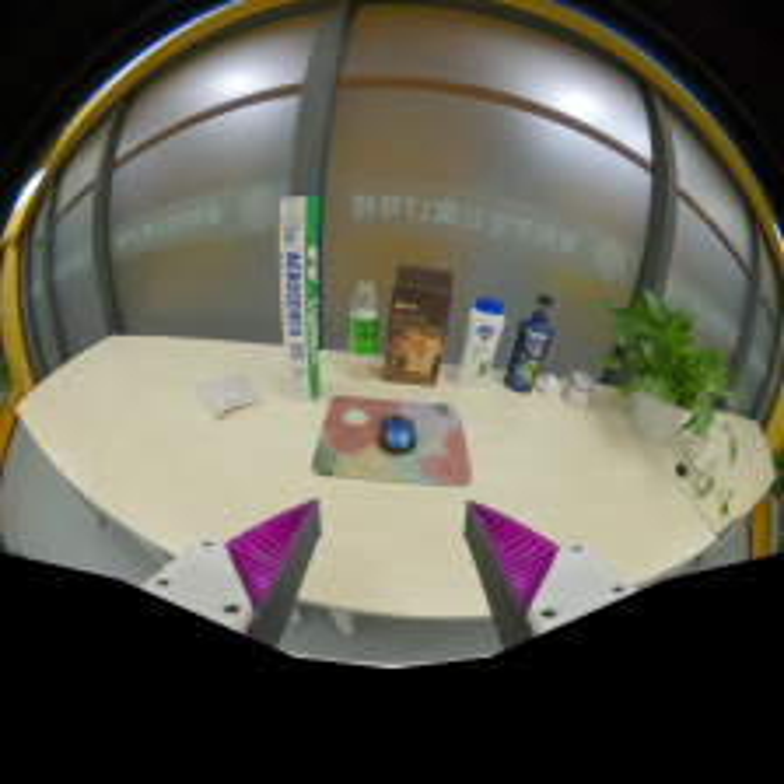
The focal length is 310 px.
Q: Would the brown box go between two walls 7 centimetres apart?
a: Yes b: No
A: b
